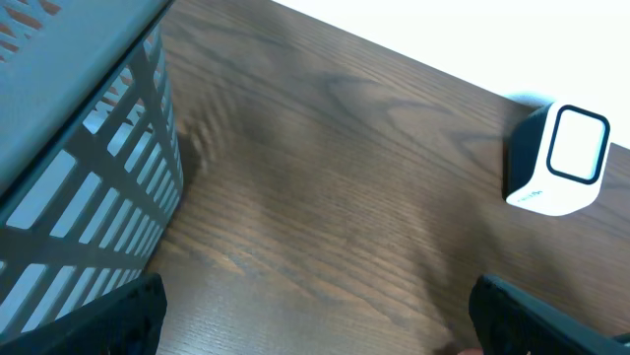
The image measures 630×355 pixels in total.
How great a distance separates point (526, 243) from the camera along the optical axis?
405 mm

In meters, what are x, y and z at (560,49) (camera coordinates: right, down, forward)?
(0.299, -0.158, 0.389)

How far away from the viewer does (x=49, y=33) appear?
0.312 ft

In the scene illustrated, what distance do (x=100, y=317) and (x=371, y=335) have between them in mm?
314

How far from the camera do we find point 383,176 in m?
0.396

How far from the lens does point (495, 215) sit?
0.410 metres

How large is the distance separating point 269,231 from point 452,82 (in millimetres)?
342

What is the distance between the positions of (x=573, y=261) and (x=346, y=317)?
1.026ft

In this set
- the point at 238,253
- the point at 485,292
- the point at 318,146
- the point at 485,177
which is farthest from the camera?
the point at 485,177

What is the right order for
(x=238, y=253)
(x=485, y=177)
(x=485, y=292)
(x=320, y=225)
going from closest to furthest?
(x=485, y=292), (x=238, y=253), (x=320, y=225), (x=485, y=177)

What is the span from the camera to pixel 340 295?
1.115 ft

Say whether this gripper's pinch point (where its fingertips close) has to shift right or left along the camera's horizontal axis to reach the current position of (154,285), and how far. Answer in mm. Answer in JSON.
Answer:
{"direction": "left", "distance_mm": 45}

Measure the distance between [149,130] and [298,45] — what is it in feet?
0.959

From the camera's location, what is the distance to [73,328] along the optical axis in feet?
0.204

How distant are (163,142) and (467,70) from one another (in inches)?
16.65

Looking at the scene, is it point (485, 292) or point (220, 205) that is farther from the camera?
point (220, 205)

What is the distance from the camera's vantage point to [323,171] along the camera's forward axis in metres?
0.383

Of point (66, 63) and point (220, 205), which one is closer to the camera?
point (66, 63)

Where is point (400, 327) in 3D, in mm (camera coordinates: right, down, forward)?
(89, 160, 341)

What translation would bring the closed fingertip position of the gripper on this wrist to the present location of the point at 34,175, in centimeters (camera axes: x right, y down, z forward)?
(-7.8, -3.5, -0.7)

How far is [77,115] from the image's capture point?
97mm

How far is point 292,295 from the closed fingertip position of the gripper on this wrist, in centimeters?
25.2

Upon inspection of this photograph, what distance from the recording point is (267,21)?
439mm

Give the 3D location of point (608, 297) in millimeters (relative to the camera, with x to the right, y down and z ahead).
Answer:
(370, 151, 403)

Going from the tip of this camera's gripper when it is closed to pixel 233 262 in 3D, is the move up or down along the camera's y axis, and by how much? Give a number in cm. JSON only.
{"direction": "down", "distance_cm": 5.3}

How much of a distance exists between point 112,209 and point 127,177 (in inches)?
0.79
